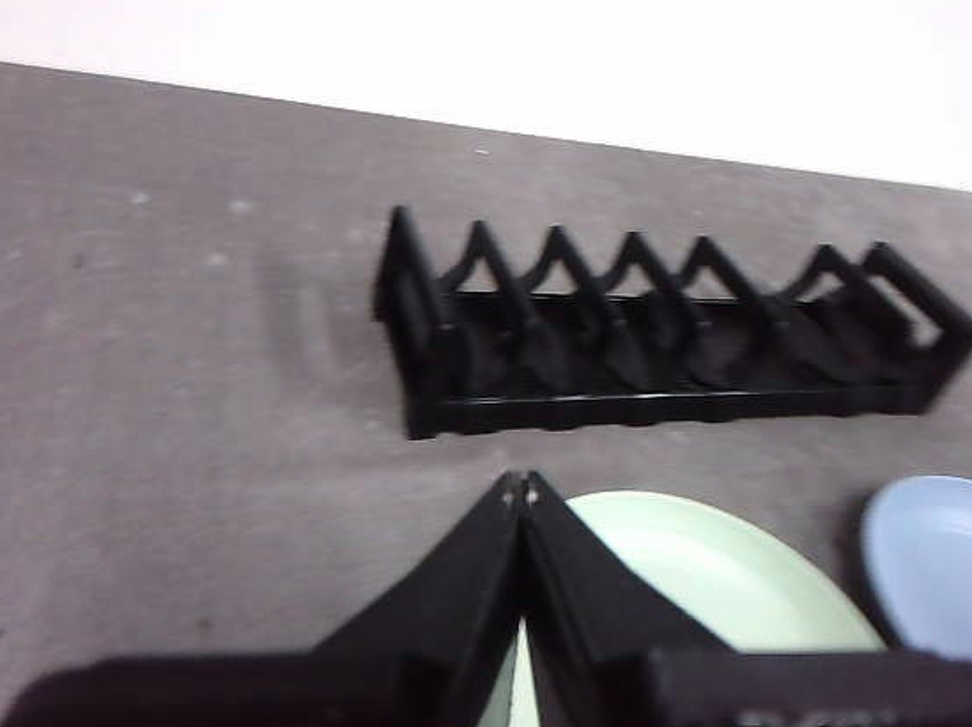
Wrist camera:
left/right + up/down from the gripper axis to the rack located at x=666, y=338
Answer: 92 millimeters to the right and 105 millimeters down
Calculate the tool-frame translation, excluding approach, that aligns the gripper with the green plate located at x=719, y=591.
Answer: 99 millimeters to the right and 187 millimeters down
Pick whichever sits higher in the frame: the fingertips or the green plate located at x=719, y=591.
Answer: the fingertips
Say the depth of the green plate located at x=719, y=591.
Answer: 400 millimeters
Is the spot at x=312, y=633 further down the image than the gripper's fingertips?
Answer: yes
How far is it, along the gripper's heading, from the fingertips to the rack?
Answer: 356 millimeters
